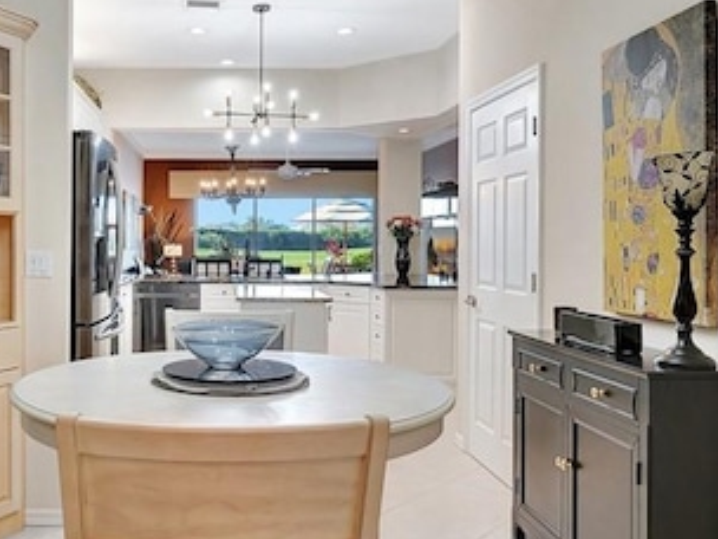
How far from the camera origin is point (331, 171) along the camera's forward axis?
10369 mm

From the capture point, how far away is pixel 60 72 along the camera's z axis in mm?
2921

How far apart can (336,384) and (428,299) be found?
4.22 metres

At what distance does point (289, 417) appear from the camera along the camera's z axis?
136 centimetres

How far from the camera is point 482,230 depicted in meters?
4.20

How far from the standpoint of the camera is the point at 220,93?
693 cm

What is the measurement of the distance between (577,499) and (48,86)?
264 cm

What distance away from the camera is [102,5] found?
4964 mm

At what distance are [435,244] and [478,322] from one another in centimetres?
454

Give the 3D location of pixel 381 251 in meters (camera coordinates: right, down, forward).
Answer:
(0.21, -0.21, 8.45)

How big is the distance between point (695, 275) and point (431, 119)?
471 cm

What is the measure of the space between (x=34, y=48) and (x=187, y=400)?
2.17 m

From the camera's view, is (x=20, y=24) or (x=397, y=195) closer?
(x=20, y=24)

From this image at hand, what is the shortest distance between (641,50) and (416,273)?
19.2ft

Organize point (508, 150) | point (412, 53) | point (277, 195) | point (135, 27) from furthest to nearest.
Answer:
point (277, 195), point (412, 53), point (135, 27), point (508, 150)

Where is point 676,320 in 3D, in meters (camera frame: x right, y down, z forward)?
(0.92, 0.15, 2.29)

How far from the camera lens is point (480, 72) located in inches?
166

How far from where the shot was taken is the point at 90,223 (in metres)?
3.15

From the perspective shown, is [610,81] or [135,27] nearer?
[610,81]

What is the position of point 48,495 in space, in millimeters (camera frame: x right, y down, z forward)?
(-1373, 1000, 2870)

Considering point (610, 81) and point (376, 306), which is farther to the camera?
point (376, 306)

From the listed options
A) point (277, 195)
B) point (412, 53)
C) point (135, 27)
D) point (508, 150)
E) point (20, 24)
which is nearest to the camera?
point (20, 24)

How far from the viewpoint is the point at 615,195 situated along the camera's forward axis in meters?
2.86
